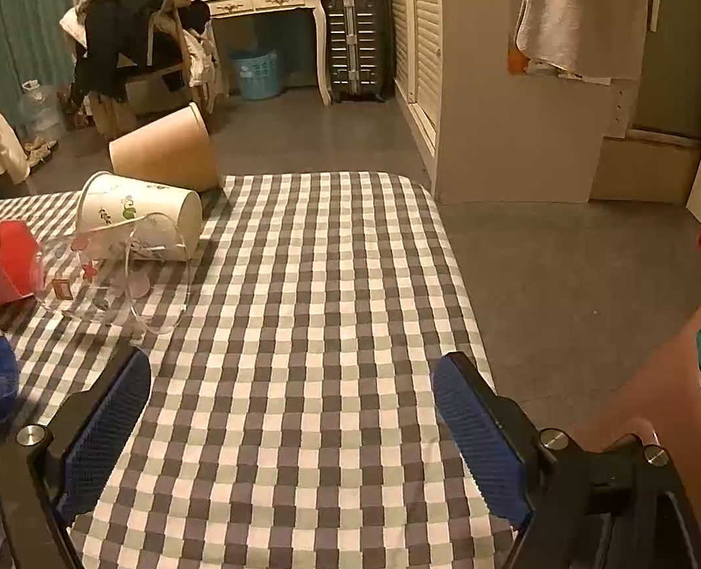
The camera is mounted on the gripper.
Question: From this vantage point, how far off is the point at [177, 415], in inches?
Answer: ~7.6 in.

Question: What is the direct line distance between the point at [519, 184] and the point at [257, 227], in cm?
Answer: ~121.6 cm.

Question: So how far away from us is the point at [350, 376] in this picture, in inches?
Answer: ~8.5 in.

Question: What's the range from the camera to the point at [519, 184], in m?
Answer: ~1.298 m.

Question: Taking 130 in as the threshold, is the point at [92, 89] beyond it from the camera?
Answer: Nope.

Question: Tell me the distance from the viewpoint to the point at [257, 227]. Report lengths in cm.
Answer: ~32.4 cm.

